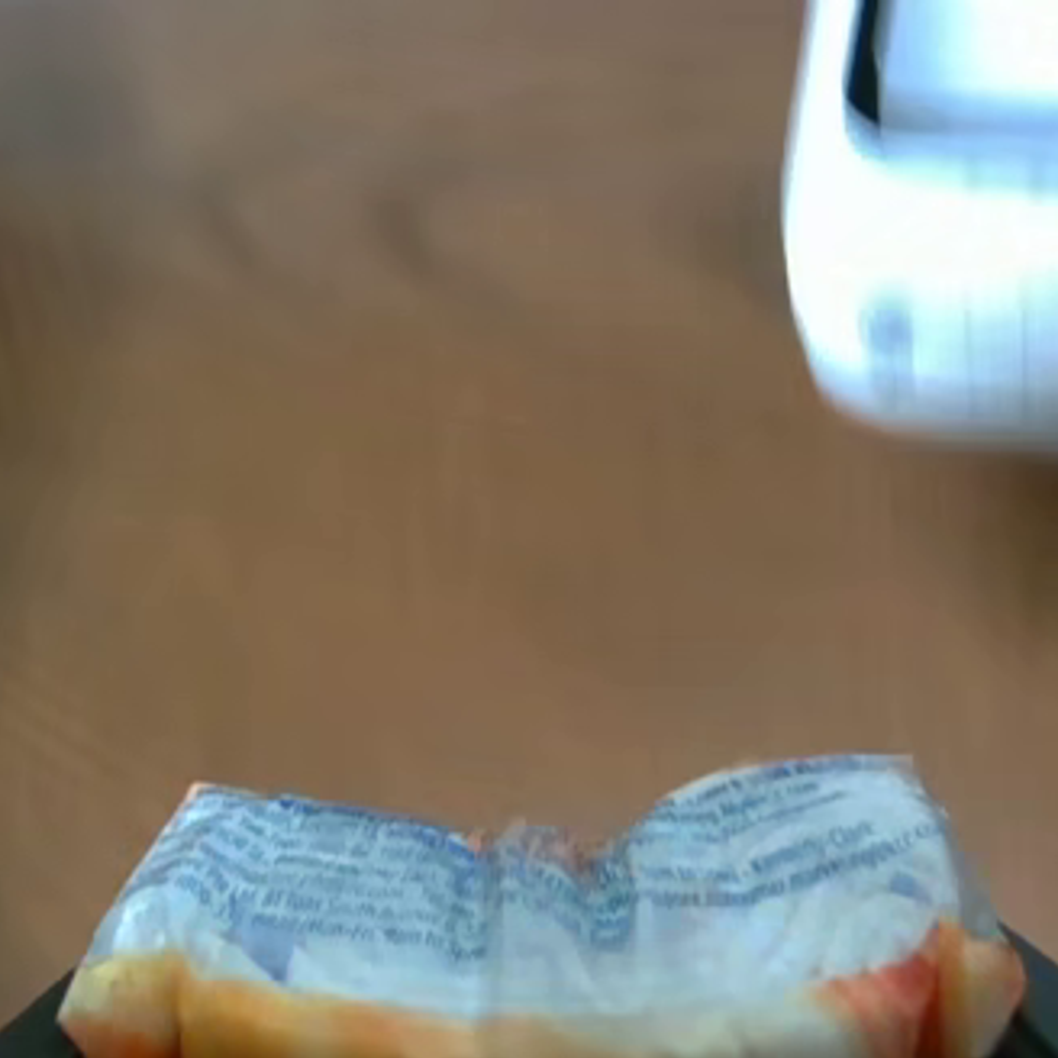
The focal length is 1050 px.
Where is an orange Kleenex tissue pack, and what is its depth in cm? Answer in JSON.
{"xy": [379, 988], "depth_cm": 6.5}
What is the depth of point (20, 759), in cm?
34.7
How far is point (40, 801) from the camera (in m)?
0.339
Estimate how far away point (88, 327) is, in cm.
37.7
